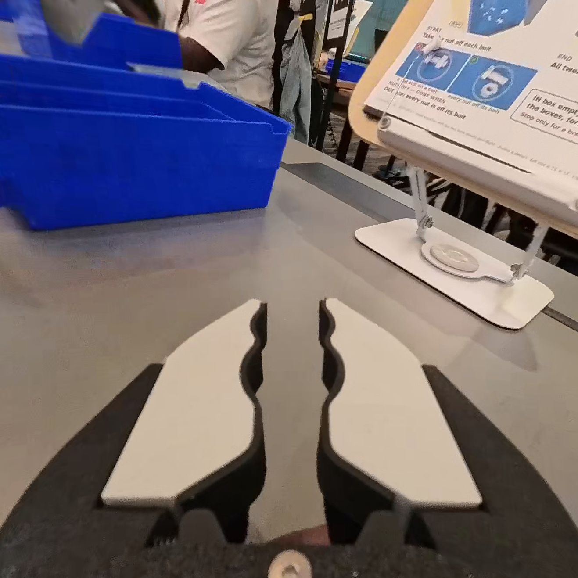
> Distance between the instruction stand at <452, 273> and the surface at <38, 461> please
around 42.1 cm
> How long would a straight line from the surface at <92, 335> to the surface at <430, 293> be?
around 32.5 cm
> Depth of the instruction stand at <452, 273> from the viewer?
around 42.4 cm
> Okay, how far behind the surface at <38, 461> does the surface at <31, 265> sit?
around 12.6 cm
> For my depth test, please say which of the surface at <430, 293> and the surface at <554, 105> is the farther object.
the surface at <430, 293>
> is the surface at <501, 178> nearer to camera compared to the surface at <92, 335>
no
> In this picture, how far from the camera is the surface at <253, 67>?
around 131.3 cm
